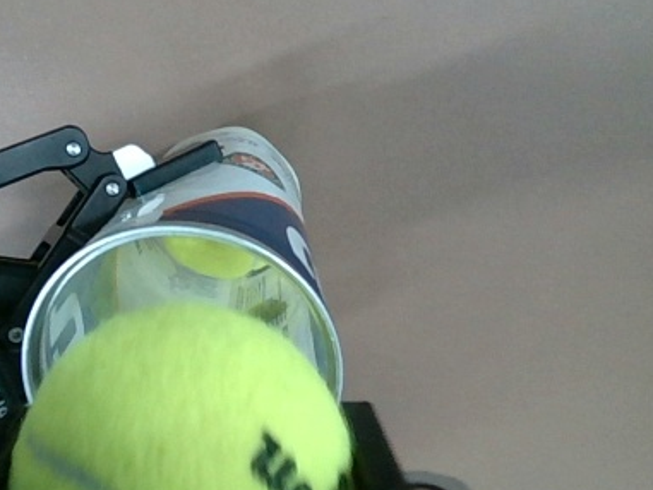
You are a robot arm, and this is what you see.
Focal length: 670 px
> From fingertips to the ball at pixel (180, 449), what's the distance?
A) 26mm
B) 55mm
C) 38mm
B
